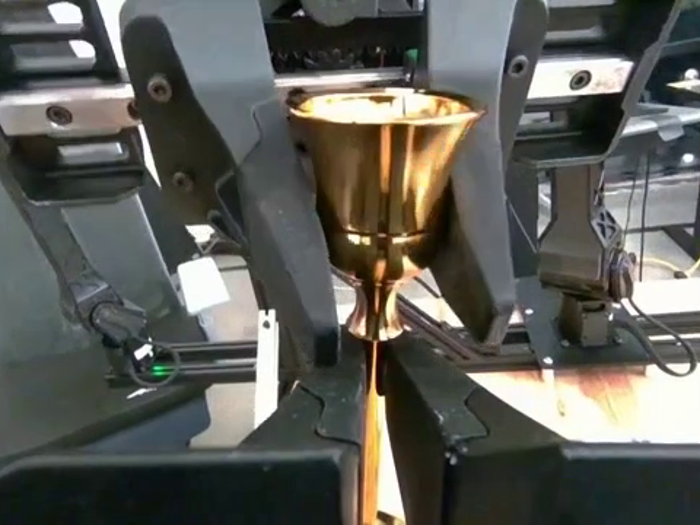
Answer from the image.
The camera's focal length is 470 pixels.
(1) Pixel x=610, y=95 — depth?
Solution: 14.7 centimeters.
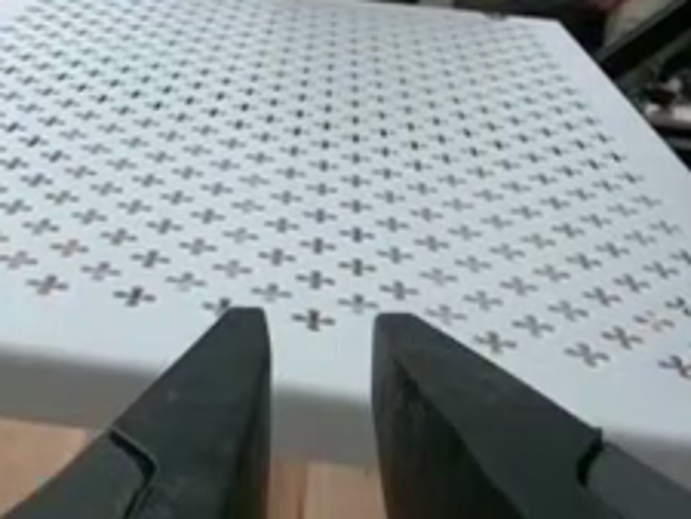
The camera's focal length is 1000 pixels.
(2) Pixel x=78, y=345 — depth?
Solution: 15.7 centimeters.
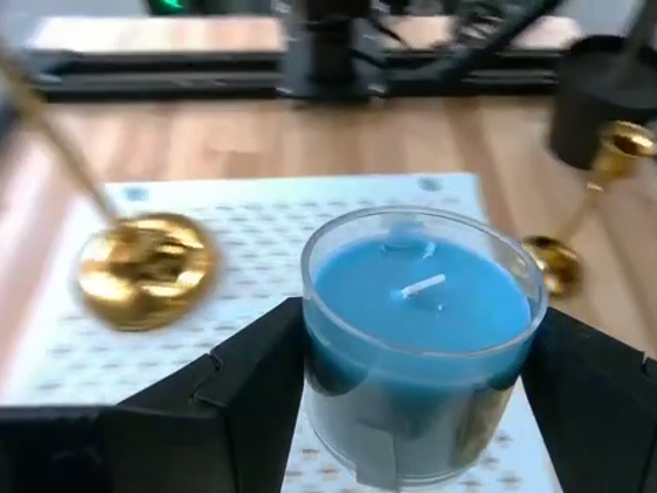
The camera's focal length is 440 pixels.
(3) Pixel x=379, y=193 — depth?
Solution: 25.7 centimeters.
